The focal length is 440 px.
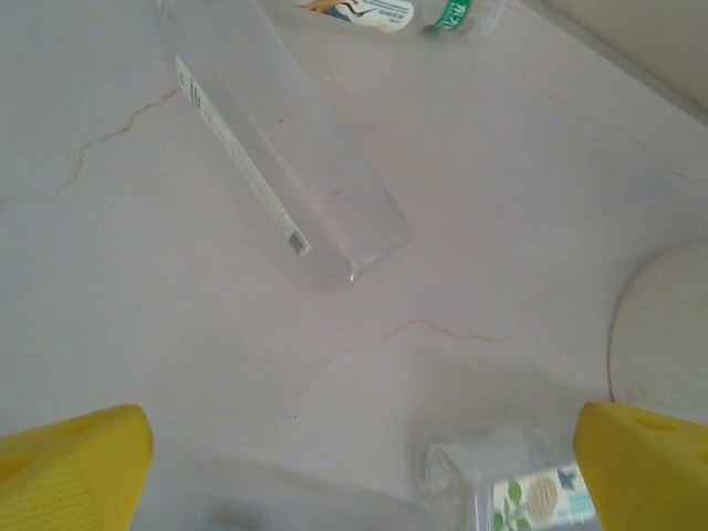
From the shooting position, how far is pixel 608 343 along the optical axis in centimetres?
33.5

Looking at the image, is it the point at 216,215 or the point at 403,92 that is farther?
the point at 403,92

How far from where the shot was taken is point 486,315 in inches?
12.11

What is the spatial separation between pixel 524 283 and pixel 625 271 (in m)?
0.100

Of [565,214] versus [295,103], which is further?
[565,214]

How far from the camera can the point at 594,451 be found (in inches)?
3.42

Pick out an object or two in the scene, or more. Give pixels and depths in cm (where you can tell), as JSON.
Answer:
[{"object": "small bottle", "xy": [409, 13]}, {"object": "clear bottle", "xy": [299, 155]}, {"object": "table", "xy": [166, 332], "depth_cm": 24.4}, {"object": "desk", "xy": [144, 266], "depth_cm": 24.7}]

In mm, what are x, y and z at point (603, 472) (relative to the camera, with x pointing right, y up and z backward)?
(49, -41, -84)

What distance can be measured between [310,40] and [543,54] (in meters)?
0.205

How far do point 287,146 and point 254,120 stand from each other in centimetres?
2.2

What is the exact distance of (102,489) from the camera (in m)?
0.079

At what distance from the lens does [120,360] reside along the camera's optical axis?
0.771 ft

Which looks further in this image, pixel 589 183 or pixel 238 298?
pixel 589 183

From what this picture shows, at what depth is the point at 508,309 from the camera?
12.35 inches

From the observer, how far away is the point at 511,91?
1.151 feet

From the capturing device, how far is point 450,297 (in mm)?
302

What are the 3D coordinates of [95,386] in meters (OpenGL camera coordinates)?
(-0.138, -0.065, -0.229)

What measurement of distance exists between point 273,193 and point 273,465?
0.155 meters
